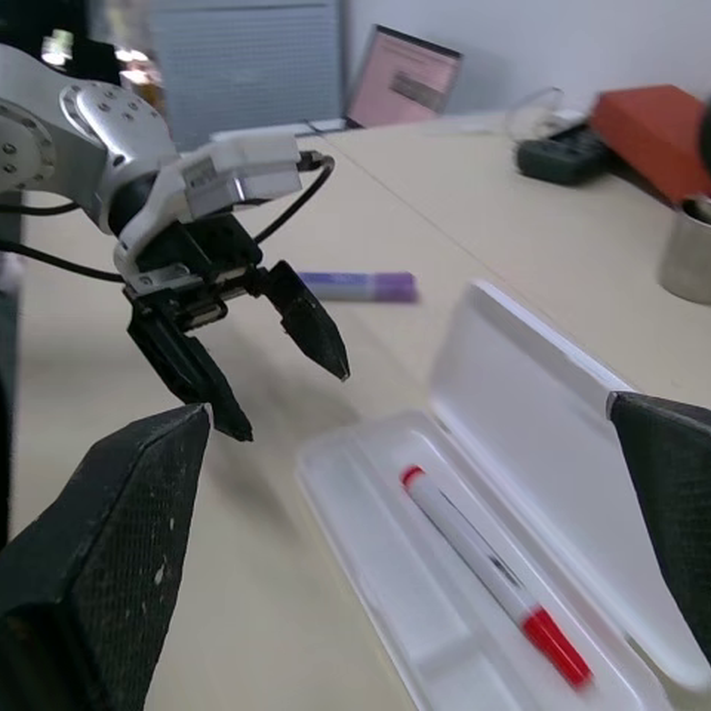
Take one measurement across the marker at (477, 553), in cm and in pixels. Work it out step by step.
Physical size ≈ 13.5 cm
Edges: (407, 469), (585, 683)
Size in the image = √((585 - 407)² + (683 - 469)²) = 278 px
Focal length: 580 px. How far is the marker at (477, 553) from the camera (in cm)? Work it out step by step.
Distance from the camera = focal length · physical size / size in the image = 580 · 13.5 / 278 = 28.2 cm
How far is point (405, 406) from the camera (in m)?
0.389
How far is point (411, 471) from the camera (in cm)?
33.4
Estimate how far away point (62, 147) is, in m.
0.283
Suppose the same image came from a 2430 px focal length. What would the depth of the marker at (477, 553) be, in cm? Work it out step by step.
Distance from the camera = focal length · physical size / size in the image = 2430 · 13.5 / 278 = 118.0 cm
